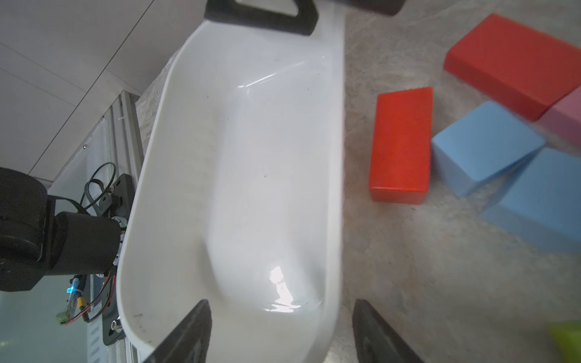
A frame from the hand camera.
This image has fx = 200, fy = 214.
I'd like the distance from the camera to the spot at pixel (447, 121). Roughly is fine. 0.14 metres
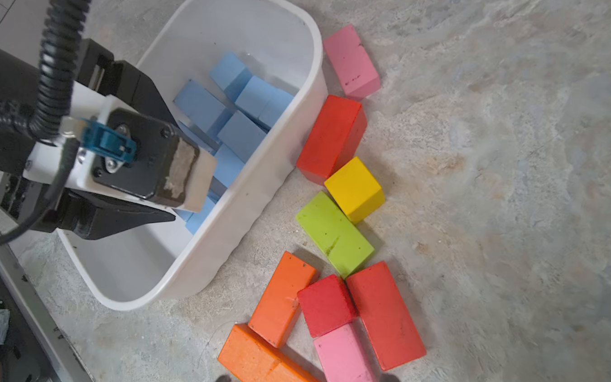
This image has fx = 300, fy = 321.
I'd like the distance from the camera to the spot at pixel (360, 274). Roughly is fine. 0.21 metres
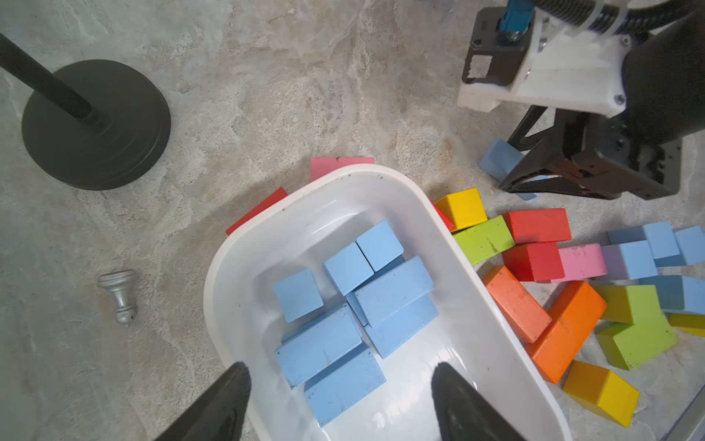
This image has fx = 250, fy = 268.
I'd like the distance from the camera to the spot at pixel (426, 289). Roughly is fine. 0.20 metres
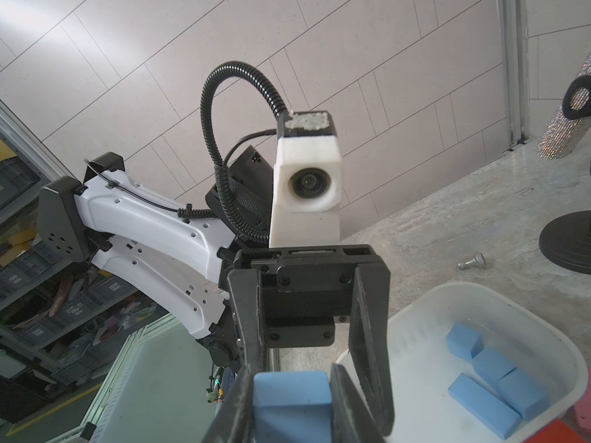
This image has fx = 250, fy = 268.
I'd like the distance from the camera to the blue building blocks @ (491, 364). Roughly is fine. 0.29 metres
